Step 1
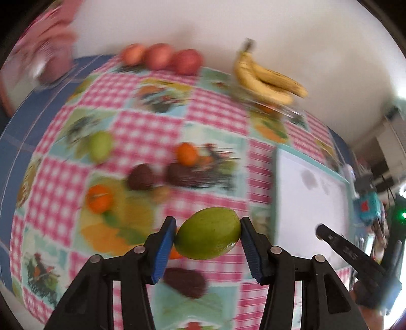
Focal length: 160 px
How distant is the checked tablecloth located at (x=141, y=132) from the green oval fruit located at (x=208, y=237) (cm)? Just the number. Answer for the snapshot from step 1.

20.6

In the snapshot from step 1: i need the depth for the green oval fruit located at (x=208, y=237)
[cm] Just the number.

9.4

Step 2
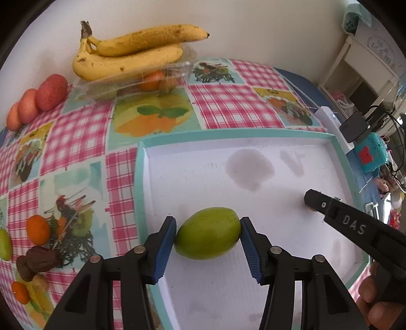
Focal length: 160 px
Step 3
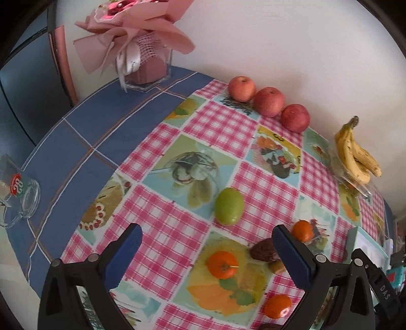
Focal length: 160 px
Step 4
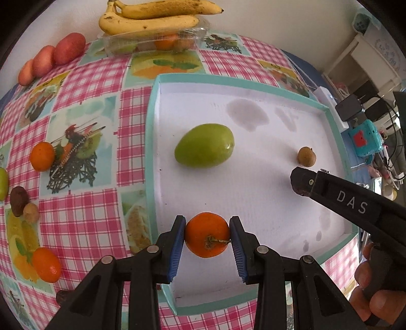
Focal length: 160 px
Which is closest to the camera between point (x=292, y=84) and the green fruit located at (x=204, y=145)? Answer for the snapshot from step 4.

green fruit located at (x=204, y=145)

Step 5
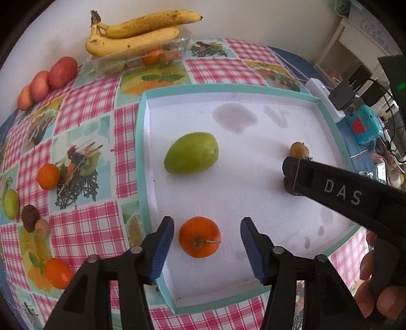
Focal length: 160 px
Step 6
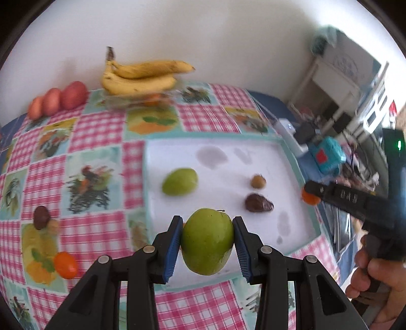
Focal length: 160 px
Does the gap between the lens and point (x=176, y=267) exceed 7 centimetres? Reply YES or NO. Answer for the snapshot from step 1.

YES

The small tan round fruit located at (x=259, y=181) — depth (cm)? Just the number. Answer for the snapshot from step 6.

25.0

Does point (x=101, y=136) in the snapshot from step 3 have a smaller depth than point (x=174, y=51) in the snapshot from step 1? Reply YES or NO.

YES

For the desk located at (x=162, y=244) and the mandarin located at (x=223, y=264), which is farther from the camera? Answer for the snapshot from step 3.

desk

